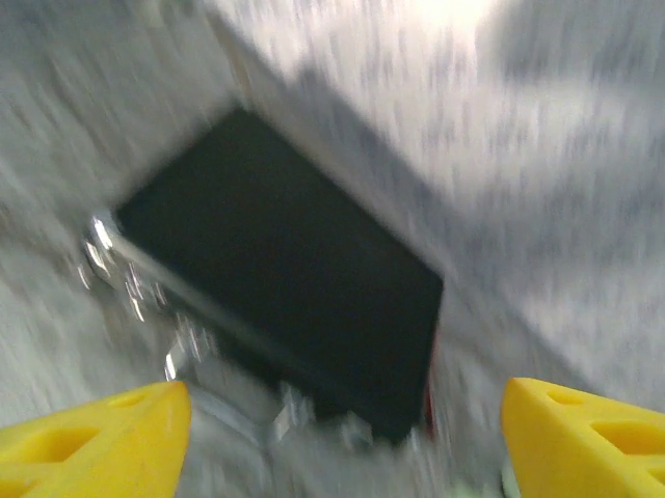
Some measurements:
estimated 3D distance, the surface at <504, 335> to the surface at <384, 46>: 43.2 cm
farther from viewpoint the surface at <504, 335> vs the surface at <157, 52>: The surface at <504, 335>
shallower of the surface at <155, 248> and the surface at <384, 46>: The surface at <155, 248>
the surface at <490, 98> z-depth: 48.6 cm
